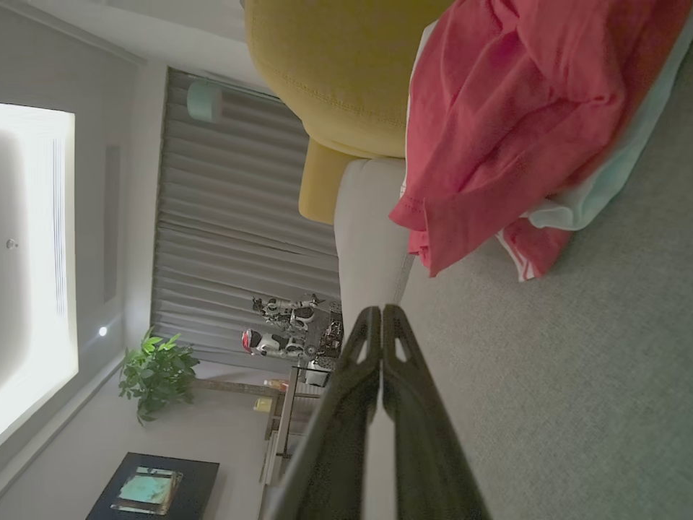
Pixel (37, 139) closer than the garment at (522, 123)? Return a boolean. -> false
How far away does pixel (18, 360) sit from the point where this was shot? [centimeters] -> 264.6
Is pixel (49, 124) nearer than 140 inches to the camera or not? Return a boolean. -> true
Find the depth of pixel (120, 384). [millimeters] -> 3410
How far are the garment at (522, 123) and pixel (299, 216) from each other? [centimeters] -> 389.0
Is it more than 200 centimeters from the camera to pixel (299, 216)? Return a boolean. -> true
